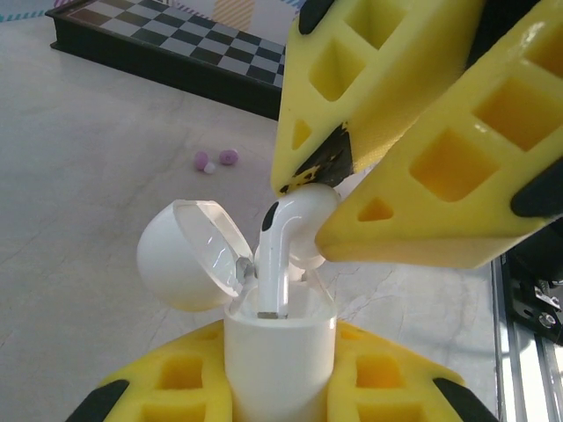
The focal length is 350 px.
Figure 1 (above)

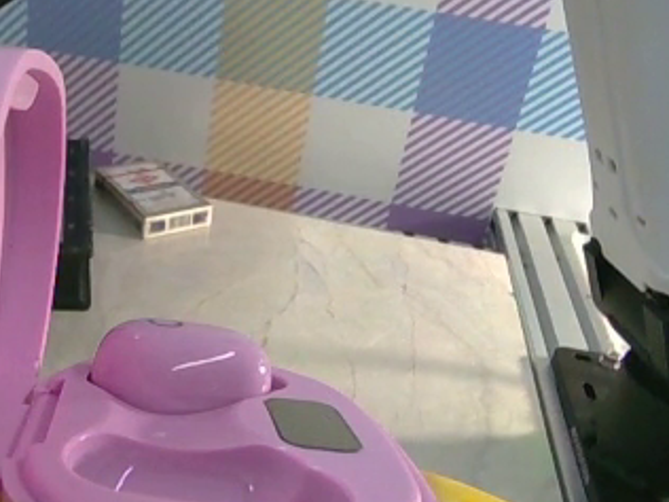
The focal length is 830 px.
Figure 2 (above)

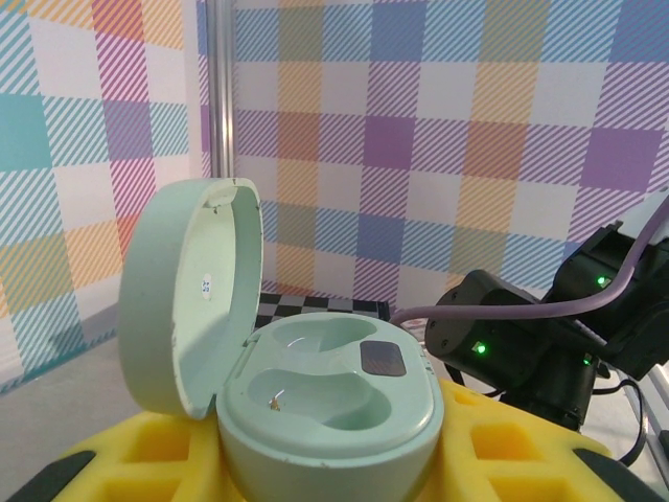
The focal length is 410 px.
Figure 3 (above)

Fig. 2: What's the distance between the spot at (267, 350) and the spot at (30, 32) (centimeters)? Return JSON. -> {"result_cm": 39.3}
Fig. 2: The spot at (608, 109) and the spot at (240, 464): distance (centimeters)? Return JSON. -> {"result_cm": 30.5}
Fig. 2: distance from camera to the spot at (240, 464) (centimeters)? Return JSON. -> {"result_cm": 7.8}
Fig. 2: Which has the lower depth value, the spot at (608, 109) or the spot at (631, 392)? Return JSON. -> {"result": "spot at (608, 109)"}
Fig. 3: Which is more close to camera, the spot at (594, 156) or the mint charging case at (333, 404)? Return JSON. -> {"result": "mint charging case at (333, 404)"}
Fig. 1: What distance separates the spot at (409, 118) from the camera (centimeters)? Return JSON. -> {"result_cm": 8.7}
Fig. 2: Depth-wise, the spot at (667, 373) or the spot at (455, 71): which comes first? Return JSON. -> {"result": "spot at (667, 373)"}
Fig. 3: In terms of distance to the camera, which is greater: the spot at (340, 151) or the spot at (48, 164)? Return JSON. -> {"result": "spot at (340, 151)"}
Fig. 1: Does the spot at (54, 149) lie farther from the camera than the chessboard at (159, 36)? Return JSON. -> {"result": false}
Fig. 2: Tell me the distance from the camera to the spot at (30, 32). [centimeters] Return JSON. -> {"result_cm": 71.2}
